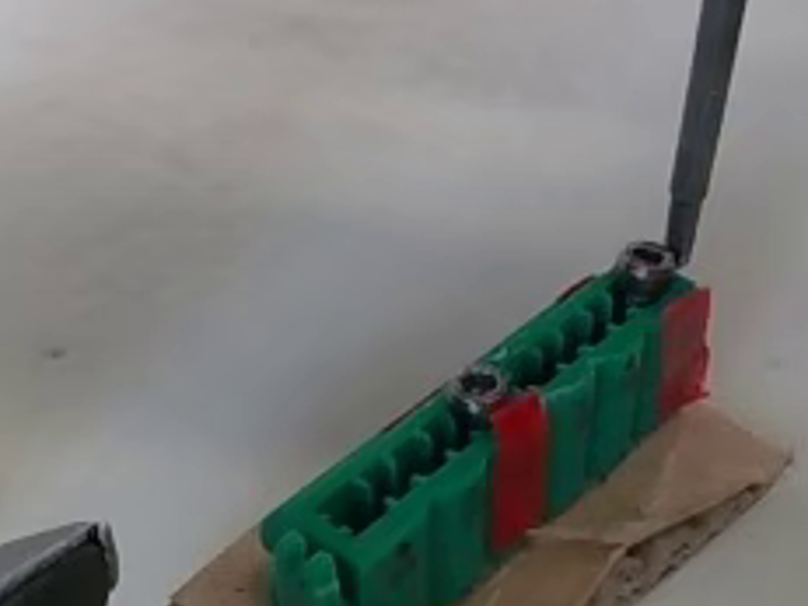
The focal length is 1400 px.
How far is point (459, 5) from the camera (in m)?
0.193
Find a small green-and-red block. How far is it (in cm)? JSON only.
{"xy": [414, 520], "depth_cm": 10.4}
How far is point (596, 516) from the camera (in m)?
0.120
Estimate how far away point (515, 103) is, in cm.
17.4
